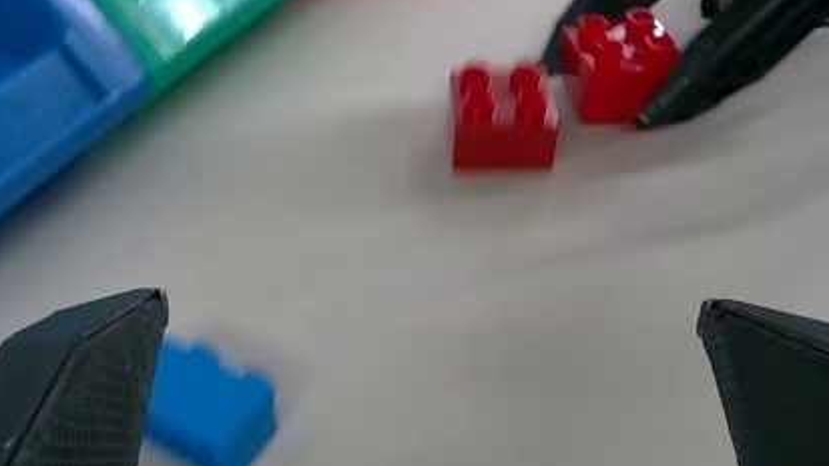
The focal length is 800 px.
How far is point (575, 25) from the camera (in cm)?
27.8
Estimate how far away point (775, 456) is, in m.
0.084
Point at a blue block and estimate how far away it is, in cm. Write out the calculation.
Location: (211, 414)
Edges: (181, 458), (229, 367)
Apparent span = √((229 − 181)² + (458 − 367)²) = 103 px
True span ≈ 2.3 cm
Distance = focal length × true span ÷ apparent span = 800 × 2.3 ÷ 103 = 17.9 cm
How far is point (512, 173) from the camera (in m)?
0.251
